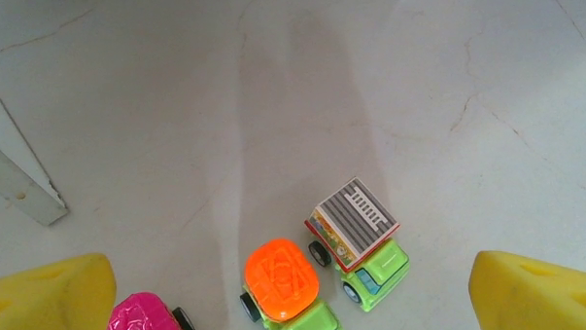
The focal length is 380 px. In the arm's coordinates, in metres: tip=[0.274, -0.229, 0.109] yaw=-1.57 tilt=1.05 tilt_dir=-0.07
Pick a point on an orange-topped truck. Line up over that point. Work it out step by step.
Orange-topped truck: at (281, 283)
Spot straight below the gripper: (273, 314)
Offset right in the picture ≈ 0.003 m
Offset up in the picture ≈ 0.010 m
Picture right, in the arm's axes = (cos(yaw), sin(yaw)) = (cos(-1.57), sin(-1.57)) = (0.001, -1.000)
Picture up, in the arm's axes = (-sin(yaw), cos(yaw)) = (1.000, 0.001)
Move = offset right * picture right + offset up * picture up = 0.003 * (0.001, -1.000) + 0.010 * (1.000, 0.001) = (0.010, -0.003) m
New position = tip + move = (0.274, -0.229) + (0.010, -0.003) = (0.284, -0.232) m
Distance to move = sqrt(0.010^2 + (-0.003)^2) = 0.010 m
Lined up before the move (within 0.02 m)? 0.010 < 0.02, so yes
